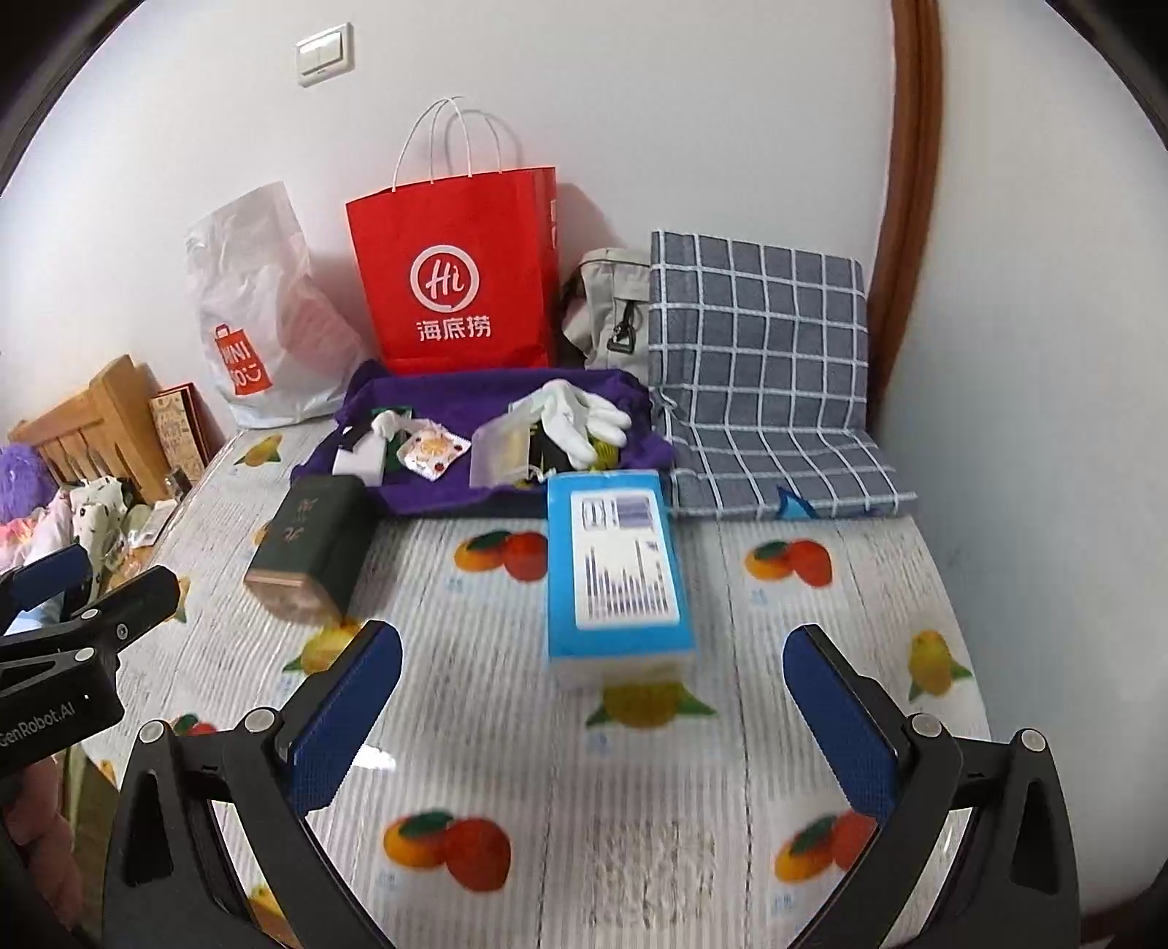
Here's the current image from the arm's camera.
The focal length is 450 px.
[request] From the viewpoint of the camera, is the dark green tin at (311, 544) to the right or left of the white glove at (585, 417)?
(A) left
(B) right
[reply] (A) left
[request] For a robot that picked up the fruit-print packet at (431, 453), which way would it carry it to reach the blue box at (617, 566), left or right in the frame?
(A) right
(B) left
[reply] (A) right
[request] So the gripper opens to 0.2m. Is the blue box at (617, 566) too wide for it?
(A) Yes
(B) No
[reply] (B) No
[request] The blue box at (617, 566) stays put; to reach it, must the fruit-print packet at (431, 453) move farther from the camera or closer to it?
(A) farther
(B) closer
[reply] (B) closer
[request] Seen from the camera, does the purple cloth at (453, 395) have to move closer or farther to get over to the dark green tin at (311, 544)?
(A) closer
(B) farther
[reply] (A) closer
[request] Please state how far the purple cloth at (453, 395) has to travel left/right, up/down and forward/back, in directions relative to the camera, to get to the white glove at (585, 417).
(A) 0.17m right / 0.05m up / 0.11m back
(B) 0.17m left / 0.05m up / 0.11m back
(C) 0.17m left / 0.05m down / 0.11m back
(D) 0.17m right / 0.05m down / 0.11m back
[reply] (D) 0.17m right / 0.05m down / 0.11m back
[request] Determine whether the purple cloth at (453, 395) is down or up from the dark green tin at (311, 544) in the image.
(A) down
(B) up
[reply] (B) up
